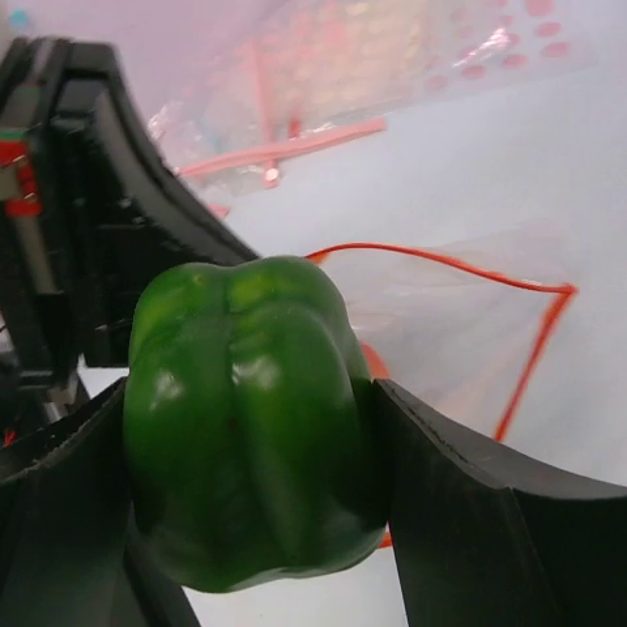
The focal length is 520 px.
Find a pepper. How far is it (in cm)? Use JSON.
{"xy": [248, 443], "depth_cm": 11.0}
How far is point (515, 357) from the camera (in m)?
0.376
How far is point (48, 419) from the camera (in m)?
0.508
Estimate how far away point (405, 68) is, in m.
0.583
